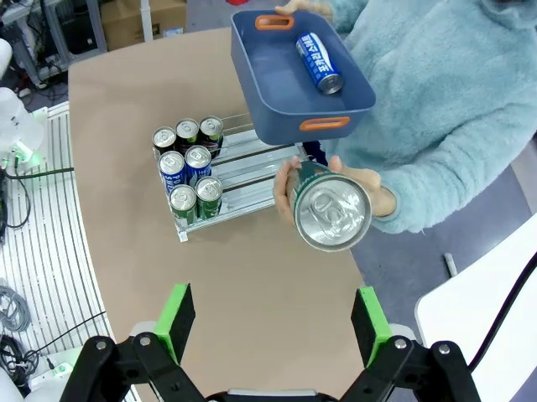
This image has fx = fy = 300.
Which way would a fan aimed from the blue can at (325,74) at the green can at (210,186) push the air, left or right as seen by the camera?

left

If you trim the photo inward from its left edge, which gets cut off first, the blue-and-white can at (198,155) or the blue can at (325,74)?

the blue-and-white can

